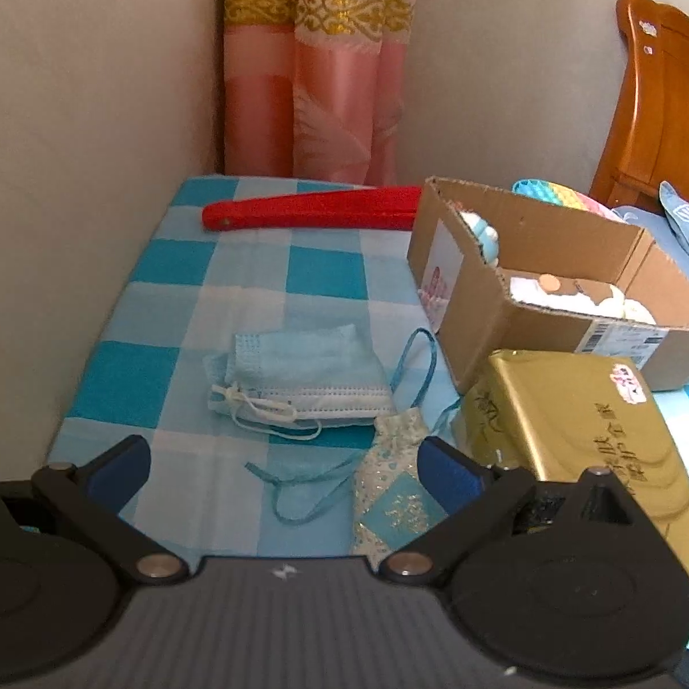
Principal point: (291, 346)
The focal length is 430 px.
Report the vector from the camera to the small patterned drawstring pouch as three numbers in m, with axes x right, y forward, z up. [0.043, 0.163, -0.062]
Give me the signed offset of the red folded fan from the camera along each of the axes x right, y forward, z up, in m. [0.023, 0.338, 0.100]
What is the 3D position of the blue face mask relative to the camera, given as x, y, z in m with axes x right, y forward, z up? [0.008, 0.190, -0.019]
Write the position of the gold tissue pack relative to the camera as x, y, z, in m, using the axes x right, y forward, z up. [0.114, 0.131, -0.040]
